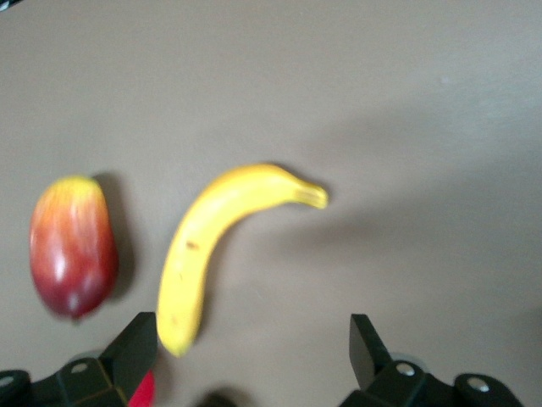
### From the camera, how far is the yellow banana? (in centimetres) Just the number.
25.2

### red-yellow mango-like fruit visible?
Yes

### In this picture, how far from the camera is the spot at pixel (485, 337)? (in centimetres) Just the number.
26.8

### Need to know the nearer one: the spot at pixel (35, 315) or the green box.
No green box in view

